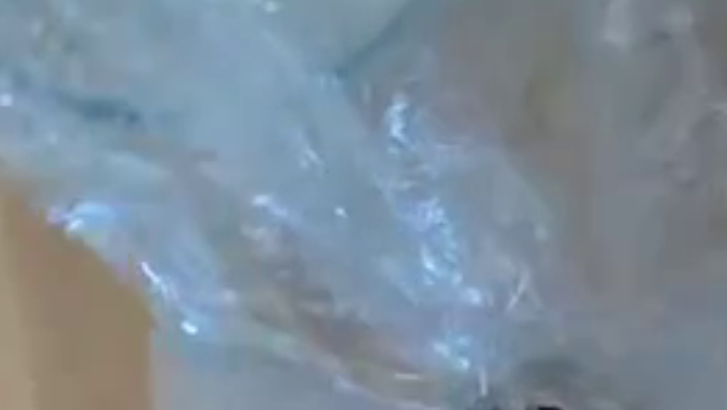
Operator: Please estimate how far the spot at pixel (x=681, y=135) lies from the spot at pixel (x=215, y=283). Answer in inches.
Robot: 4.7 in or so.
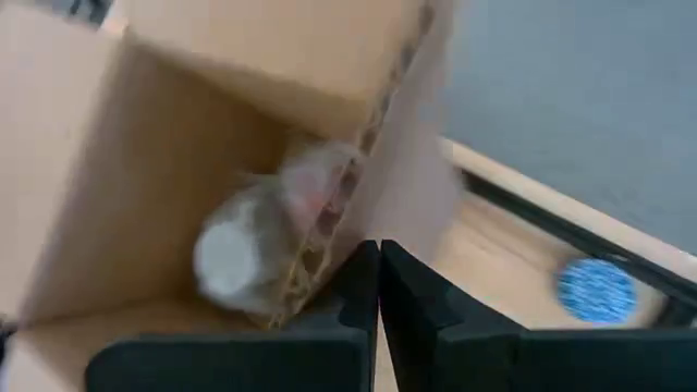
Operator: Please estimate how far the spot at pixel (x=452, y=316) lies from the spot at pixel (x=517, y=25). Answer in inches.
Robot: 18.7 in or so.
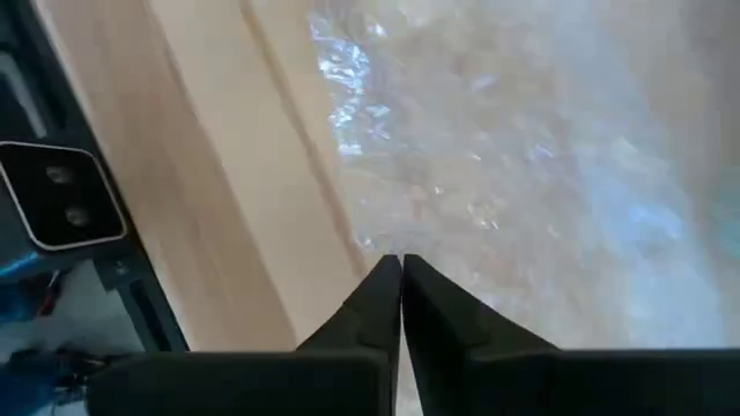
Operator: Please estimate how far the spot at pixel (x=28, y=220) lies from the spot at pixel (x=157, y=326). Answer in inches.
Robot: 2.9 in or so.
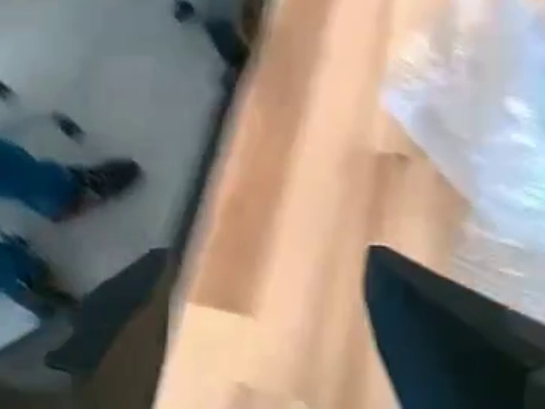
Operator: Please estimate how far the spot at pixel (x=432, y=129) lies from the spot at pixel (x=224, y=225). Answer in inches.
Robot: 5.7 in or so.
